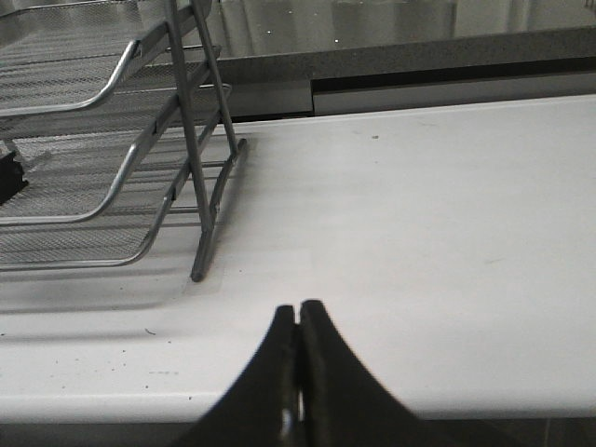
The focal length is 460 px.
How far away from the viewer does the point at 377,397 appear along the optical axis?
71mm

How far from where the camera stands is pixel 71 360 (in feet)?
1.093

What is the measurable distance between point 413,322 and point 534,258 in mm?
124

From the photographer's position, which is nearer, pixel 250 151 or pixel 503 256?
pixel 503 256

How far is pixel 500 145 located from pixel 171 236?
0.389 meters

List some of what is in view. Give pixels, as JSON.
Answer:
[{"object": "rack", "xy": [201, 141]}]

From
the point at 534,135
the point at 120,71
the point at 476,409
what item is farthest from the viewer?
the point at 534,135

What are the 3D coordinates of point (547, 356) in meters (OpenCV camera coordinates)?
(0.161, 0.092, 0.295)

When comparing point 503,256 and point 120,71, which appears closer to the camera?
point 120,71

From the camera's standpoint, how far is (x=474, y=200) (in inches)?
17.87

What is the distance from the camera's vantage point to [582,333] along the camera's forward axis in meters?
0.307

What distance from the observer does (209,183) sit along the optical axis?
20.26 inches

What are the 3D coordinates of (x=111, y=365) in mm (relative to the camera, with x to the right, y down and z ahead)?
(-129, 107, 325)

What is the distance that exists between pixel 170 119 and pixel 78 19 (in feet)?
1.069

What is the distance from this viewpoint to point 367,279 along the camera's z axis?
1.220ft

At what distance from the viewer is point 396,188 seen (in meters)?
0.487

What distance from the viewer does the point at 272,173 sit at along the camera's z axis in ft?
1.786

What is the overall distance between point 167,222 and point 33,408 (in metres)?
0.212
